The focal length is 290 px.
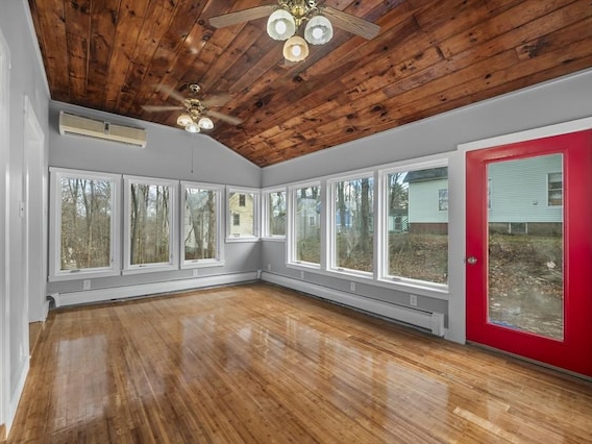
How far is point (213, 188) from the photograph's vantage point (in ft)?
18.5

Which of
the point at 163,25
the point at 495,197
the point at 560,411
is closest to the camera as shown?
the point at 560,411

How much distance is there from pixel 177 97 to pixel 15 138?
220 cm

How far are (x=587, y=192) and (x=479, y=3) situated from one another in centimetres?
176

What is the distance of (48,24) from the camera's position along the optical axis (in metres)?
2.50

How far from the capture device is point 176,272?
5.22 m

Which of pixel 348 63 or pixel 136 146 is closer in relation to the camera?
pixel 348 63

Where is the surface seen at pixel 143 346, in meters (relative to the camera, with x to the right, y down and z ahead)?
(-1.59, 1.29, 2.94)

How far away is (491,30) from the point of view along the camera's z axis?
2.27 meters

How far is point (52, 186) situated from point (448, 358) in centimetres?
544

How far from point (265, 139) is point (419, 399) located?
4290mm

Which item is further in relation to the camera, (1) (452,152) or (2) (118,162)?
(2) (118,162)

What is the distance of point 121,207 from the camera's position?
4630mm

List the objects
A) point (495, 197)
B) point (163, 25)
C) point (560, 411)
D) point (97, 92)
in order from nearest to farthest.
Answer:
point (560, 411) → point (163, 25) → point (495, 197) → point (97, 92)

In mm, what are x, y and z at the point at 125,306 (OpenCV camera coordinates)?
(-2610, 1298, 4310)

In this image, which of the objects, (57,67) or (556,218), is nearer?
(556,218)

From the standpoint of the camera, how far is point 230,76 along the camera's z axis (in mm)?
3327

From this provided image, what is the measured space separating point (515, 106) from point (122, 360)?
14.5ft

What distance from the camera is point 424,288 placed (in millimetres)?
3526

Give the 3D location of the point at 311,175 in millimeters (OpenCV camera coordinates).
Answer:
(260, -832, 5184)

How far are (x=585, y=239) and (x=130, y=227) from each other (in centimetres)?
565

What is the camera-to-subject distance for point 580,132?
2506 millimetres

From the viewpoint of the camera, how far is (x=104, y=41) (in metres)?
2.73
